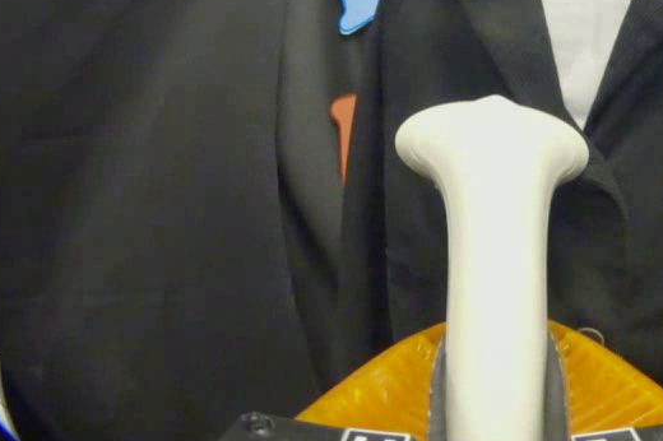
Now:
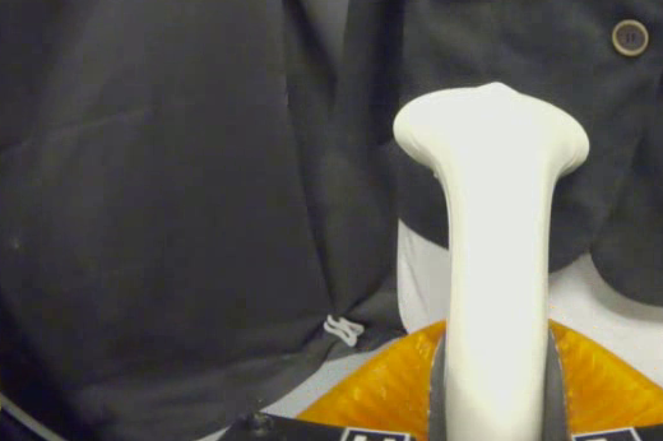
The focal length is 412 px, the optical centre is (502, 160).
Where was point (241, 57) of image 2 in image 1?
[245, 257]
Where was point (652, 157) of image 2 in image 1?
hidden
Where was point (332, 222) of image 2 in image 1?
hidden
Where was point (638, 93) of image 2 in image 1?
hidden
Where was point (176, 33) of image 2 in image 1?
[179, 231]
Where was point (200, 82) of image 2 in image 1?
[208, 278]
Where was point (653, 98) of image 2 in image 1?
hidden
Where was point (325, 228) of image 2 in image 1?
hidden
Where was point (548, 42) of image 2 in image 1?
hidden
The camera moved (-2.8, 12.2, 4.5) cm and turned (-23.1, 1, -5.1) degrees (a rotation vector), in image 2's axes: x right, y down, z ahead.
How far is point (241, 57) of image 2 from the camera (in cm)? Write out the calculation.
Match in image 1: (245, 257)
Lens distortion: too large to triangulate
Depth by eye ≈ 67.3 cm
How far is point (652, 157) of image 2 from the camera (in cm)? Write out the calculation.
Match in image 1: hidden, so can't triangulate
Depth by eye ≈ 25.2 cm
